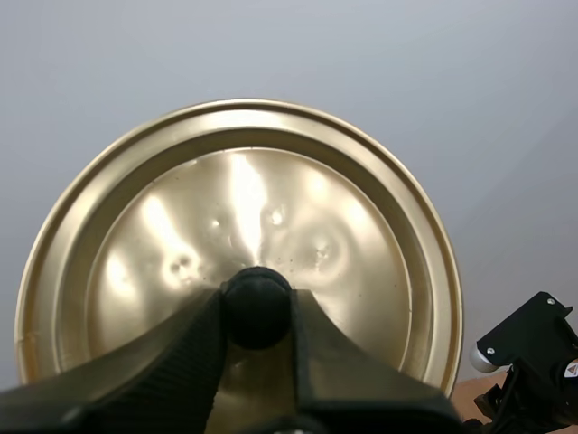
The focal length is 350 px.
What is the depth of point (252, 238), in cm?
14.5
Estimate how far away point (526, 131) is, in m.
0.481
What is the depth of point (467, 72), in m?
0.441
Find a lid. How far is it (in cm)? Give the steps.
Pixel: (218, 189)
Opposite edges: (37, 238), (451, 248)
Size in pixels = √((451 - 37)² + (248 - 238)²) = 414 px
Real size ≈ 16.4 cm
Distance = focal length × real size / size in pixels = 350 × 16.4 / 414 = 13.9 cm
